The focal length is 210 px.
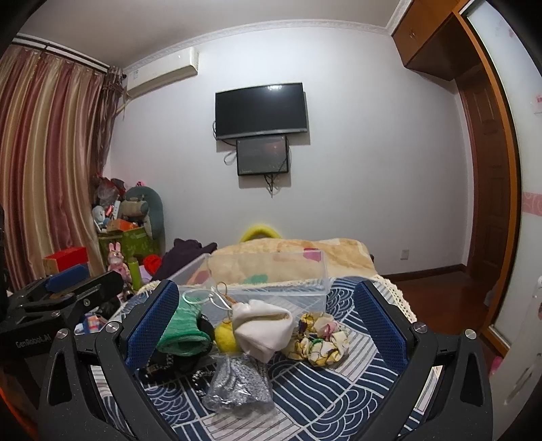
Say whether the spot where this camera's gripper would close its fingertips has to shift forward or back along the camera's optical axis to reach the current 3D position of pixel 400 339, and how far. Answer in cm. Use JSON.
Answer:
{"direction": "back", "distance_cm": 7.0}

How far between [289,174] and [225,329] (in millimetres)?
1491

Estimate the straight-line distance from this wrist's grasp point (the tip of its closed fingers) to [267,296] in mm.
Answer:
137

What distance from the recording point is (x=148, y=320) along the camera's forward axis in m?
0.073

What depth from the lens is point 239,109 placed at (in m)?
1.496

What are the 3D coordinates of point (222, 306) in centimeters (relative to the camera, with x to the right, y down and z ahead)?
(-6.1, 11.2, 27.3)

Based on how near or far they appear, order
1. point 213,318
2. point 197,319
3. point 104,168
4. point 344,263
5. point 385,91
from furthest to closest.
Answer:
point 104,168
point 385,91
point 344,263
point 213,318
point 197,319

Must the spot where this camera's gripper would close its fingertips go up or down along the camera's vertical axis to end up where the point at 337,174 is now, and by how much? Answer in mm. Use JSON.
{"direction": "up", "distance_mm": 439}

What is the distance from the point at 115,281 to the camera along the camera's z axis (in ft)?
0.398

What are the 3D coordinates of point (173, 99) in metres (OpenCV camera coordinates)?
(-0.875, -1.203, 1.603)

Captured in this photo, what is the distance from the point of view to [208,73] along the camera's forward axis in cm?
152.0

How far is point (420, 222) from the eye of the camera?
4.971 ft

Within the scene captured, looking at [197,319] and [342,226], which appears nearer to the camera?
[197,319]

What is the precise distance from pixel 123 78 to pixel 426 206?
348.5 centimetres

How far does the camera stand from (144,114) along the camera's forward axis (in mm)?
1662

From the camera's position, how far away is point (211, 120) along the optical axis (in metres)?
1.603

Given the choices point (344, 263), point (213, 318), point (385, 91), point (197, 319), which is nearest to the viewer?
point (197, 319)

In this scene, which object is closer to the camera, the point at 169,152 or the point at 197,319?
the point at 197,319

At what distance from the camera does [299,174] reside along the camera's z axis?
5.240 ft

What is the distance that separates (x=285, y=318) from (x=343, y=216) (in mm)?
1537

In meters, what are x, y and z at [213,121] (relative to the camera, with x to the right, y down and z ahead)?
(-0.448, -0.883, 1.604)

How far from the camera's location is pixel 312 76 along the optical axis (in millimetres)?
1422

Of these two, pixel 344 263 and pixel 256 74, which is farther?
pixel 256 74

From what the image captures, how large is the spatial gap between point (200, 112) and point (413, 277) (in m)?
2.492

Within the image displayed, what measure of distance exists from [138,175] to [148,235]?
66.0 centimetres

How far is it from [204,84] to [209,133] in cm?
52.1

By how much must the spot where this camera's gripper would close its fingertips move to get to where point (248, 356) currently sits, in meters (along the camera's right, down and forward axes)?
(-0.020, 0.109, 0.071)
